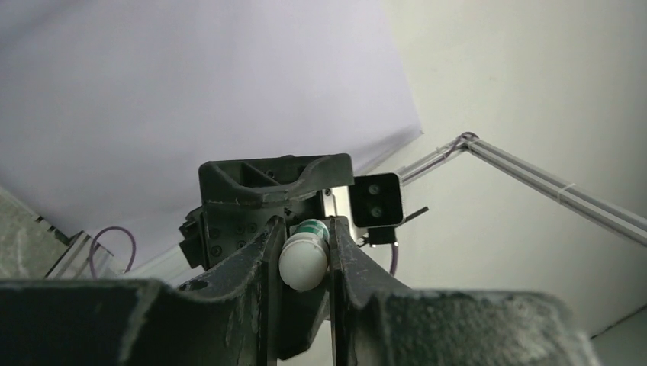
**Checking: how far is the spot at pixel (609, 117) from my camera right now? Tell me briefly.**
Estimated at 45.4 inches.

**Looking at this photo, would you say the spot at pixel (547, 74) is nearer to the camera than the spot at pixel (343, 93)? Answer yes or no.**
No.

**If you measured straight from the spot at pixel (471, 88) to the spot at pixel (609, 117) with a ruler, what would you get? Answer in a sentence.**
I'd say 24.2 inches.

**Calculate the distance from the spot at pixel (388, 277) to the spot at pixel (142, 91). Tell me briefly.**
approx 29.1 inches

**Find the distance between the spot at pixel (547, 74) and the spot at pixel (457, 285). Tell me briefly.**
Around 35.4 inches, point to point.

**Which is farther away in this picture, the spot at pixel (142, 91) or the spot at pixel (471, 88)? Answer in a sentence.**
The spot at pixel (471, 88) is deeper.

